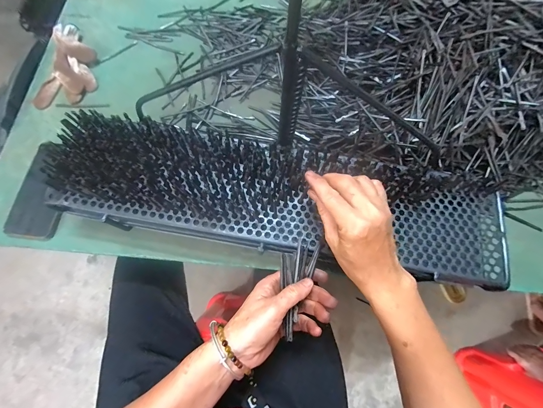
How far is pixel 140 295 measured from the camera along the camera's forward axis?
19.36 inches

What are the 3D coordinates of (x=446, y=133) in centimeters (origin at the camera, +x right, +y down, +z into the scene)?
(26.2, -10.6, 38.2)

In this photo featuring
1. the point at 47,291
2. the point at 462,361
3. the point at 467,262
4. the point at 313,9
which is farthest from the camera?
the point at 47,291

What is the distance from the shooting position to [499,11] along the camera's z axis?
40.6 centimetres

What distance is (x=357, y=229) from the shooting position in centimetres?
23.2

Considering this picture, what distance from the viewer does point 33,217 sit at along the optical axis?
39.4cm

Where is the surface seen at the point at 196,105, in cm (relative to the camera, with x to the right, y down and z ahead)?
(-14.2, -18.5, 48.2)

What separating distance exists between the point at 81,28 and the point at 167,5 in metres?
0.184

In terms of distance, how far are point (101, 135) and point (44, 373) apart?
1.071 metres

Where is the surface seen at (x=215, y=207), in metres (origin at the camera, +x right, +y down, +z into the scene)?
(-0.075, 0.005, 0.338)

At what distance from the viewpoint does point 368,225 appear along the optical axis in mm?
230

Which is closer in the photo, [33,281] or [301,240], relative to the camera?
[301,240]

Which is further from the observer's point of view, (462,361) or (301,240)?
(462,361)

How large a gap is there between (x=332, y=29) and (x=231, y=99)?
8.74 inches

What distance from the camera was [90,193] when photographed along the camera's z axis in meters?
0.341

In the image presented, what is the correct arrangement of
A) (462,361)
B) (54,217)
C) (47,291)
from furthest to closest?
1. (47,291)
2. (462,361)
3. (54,217)

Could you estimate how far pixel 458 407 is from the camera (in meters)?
0.227

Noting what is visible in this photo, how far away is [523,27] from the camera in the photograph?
0.387 m

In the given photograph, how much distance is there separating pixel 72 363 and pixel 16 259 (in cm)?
45.7

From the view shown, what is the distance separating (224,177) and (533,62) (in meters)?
0.487

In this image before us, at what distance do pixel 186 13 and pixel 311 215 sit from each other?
54.4 cm

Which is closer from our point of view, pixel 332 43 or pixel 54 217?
pixel 54 217

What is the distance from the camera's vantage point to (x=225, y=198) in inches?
13.33
